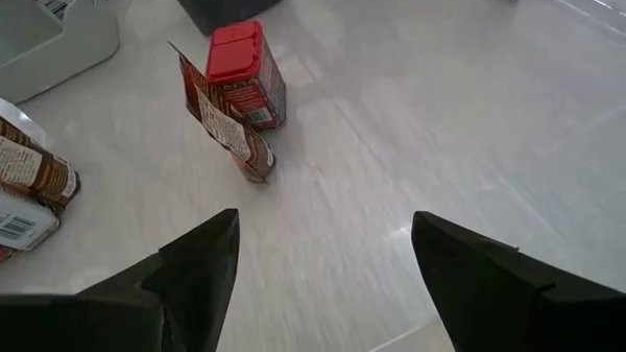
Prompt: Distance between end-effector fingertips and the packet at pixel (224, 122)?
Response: around 6.8 inches

